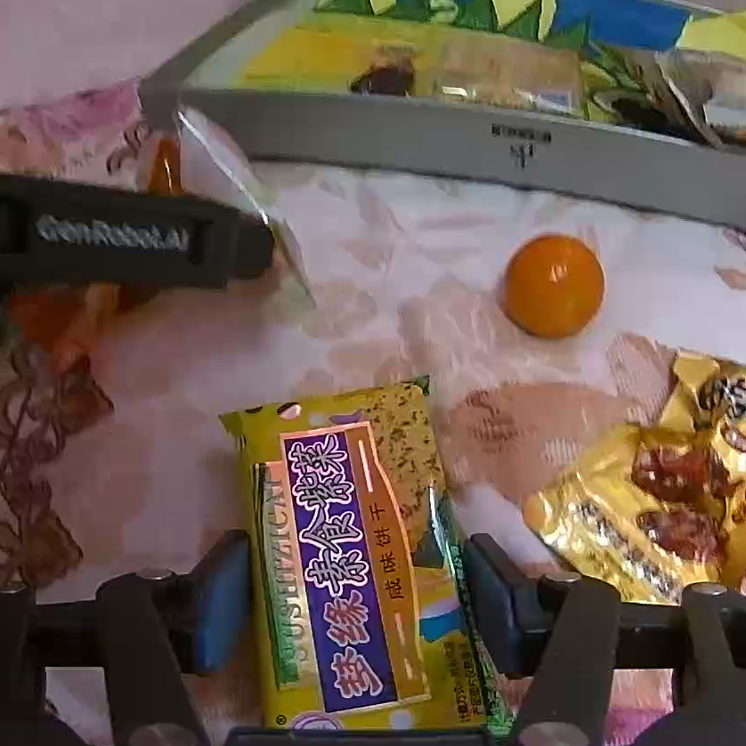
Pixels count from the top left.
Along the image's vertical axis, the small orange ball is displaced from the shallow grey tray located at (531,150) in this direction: down.
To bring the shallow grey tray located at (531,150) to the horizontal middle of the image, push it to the left.
